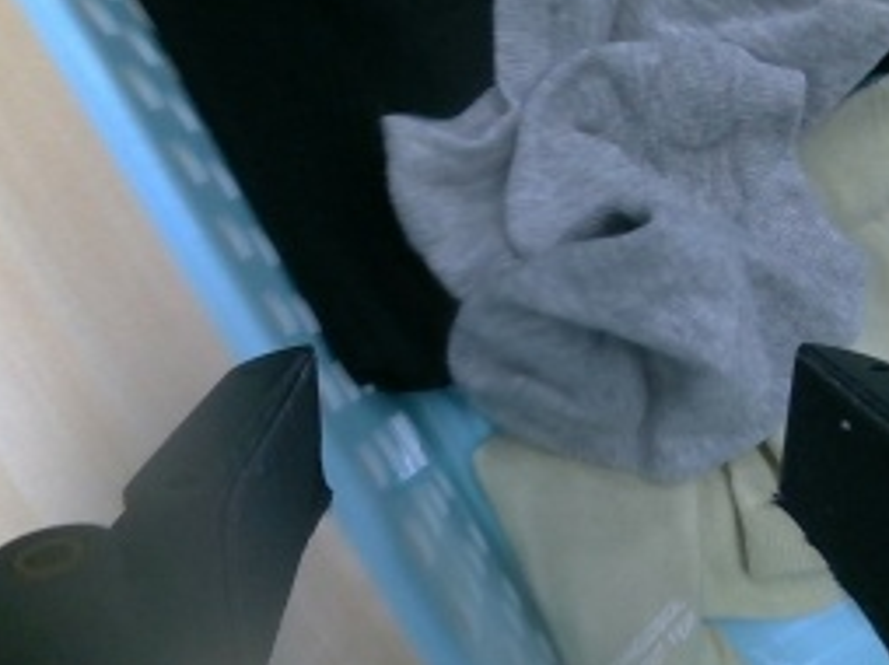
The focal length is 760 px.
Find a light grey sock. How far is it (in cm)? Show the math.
Location: (659, 57)
Endpoints: (386, 121), (822, 210)
Span in the image = sqrt((822 - 386)^2 + (210 - 121)^2) = 445 px
True span ≈ 10.4 cm
Depth = focal length * true span / span in the image = 760 * 10.4 / 445 = 17.8 cm
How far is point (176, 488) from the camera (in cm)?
6.8
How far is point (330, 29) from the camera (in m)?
0.183
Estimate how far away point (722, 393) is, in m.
0.162
